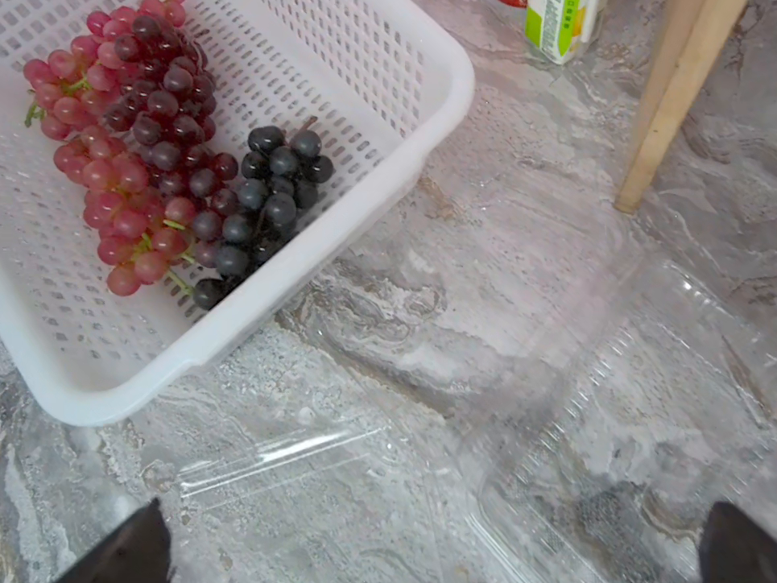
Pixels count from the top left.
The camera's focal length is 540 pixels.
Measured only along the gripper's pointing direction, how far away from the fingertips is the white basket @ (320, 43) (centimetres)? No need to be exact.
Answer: about 36 cm
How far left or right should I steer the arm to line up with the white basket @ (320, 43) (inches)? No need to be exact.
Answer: left: 3 in
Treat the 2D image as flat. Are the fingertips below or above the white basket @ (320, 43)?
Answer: below
